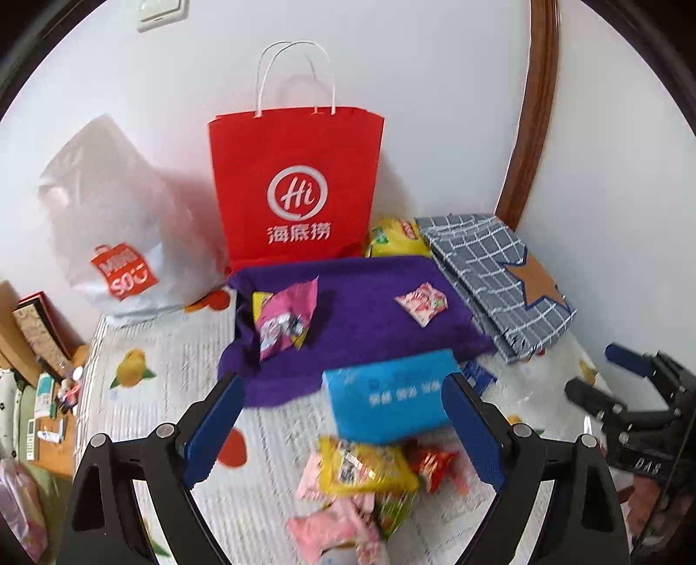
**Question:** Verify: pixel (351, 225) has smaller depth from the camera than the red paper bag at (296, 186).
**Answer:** no

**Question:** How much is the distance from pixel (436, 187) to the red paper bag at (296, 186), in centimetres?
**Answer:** Around 36.0 centimetres.

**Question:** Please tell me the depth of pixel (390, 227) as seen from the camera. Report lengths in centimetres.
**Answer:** That's 50.3 centimetres.

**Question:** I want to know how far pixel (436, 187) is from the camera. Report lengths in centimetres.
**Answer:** 54.4 centimetres from the camera.

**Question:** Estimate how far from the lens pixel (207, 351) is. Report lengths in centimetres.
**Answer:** I'd say 33.2 centimetres.

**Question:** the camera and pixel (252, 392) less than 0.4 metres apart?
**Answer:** yes

